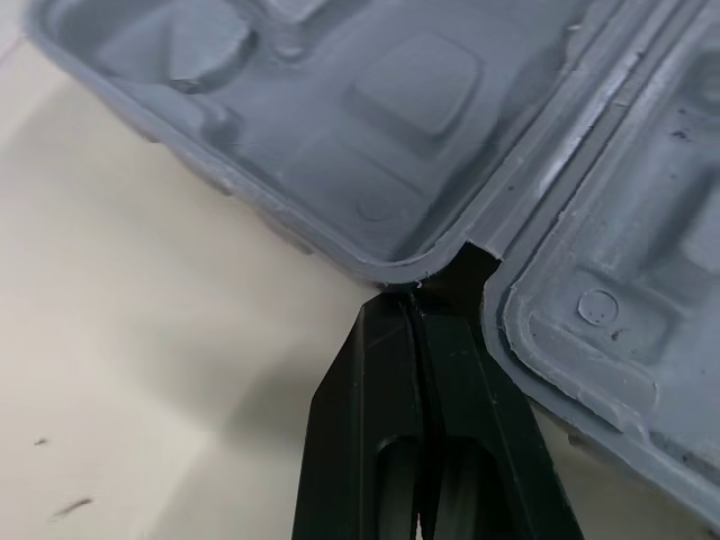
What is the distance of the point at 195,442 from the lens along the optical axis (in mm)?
100

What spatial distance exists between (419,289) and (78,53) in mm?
98

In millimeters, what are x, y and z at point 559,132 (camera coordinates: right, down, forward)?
(43, -29, 94)

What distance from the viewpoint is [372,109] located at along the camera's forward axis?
116 mm

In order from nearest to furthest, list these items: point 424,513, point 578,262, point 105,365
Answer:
point 424,513, point 578,262, point 105,365

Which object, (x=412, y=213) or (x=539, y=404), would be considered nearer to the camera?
(x=539, y=404)

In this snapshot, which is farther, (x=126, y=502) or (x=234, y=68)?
(x=234, y=68)

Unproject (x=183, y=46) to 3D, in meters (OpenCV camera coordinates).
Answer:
(-0.046, -0.057, 0.114)

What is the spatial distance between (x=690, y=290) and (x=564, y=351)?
3.1cm

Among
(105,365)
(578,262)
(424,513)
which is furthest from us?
(105,365)

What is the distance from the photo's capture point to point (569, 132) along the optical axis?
9.4 centimetres

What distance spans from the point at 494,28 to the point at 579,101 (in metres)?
0.040

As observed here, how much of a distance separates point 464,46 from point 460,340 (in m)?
0.088

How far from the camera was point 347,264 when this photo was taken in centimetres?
8.7

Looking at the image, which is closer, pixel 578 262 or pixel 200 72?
pixel 578 262

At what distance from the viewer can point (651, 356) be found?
0.272 feet

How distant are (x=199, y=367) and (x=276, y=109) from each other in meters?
0.069

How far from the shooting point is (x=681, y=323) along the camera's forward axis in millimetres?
86

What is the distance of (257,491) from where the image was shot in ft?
0.309

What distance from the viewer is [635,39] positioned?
0.334ft

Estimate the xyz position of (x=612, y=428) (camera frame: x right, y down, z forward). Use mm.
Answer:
(43, 28, 75)

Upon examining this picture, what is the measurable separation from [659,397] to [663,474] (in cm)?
1.3

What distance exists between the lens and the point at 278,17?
0.124 meters
